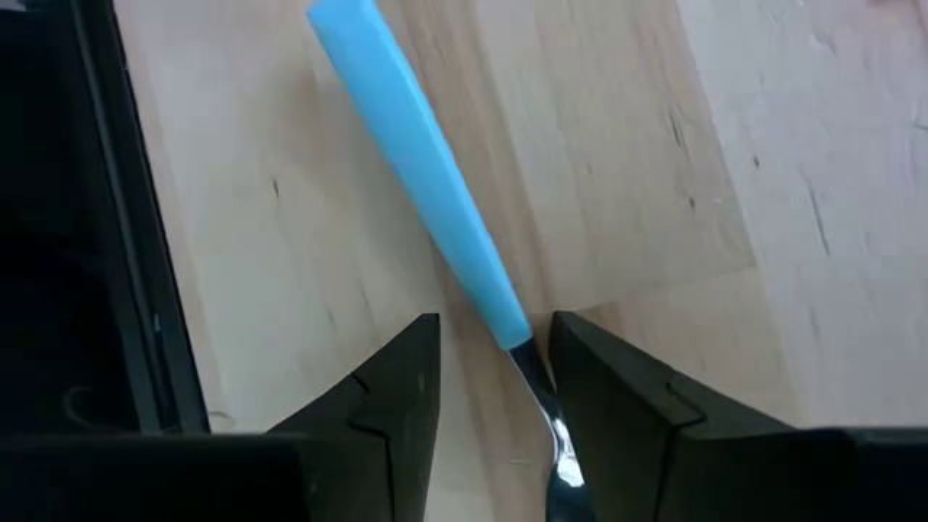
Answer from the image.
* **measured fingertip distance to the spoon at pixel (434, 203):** 36 millimetres
